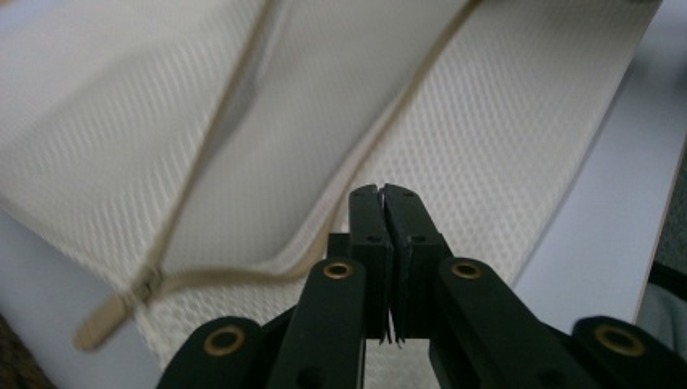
* **point [642, 31] depth:** 8 inches
* **point [394, 370] distance to camera:** 4 inches
* **lens-to-point [473, 201] distance:** 6 inches
* **point [107, 174] depth estimate:** 7 inches
